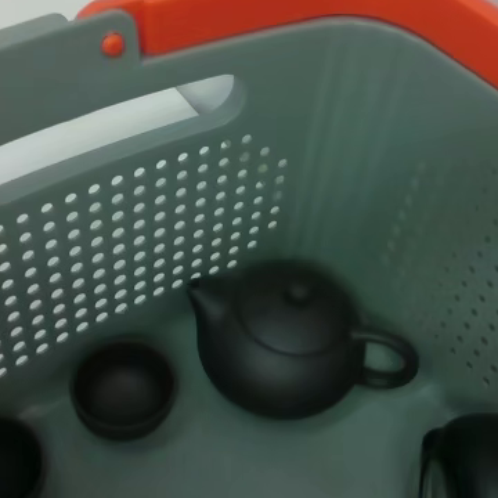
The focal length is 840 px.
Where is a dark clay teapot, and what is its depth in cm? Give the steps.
Location: (284, 338)
Edge pixels: (285, 262), (321, 410)
Apparent size = √((321 - 285)² + (410 - 262)²) = 152 px
True size ≈ 6.9 cm
Depth = focal length × true size / apparent size = 840 × 6.9 / 152 = 38.1 cm
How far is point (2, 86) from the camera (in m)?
0.269
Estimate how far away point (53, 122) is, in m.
0.290
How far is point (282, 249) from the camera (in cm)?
41.9
